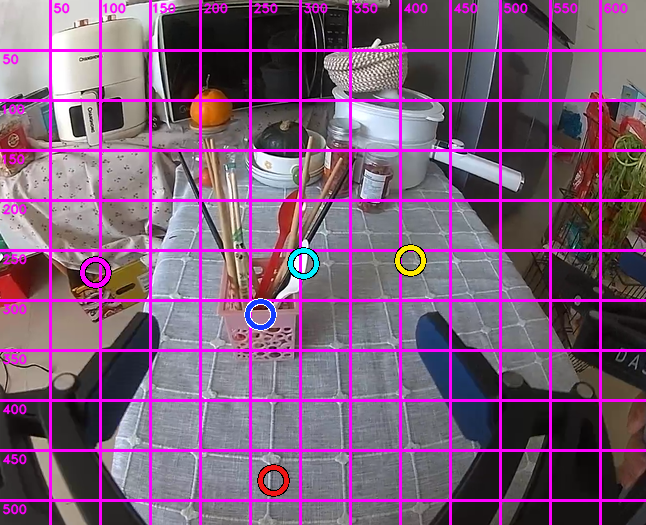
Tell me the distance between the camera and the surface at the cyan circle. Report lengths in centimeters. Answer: 28.9 centimeters
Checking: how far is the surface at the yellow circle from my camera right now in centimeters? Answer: 48.2 centimeters
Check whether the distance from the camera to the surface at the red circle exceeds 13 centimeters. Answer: yes
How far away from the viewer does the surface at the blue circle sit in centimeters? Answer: 27.6 centimeters
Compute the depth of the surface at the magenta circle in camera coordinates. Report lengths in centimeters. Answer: 60.5 centimeters
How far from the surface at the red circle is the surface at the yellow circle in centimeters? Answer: 37.1 centimeters
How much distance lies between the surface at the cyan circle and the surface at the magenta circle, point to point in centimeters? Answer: 62.4 centimeters
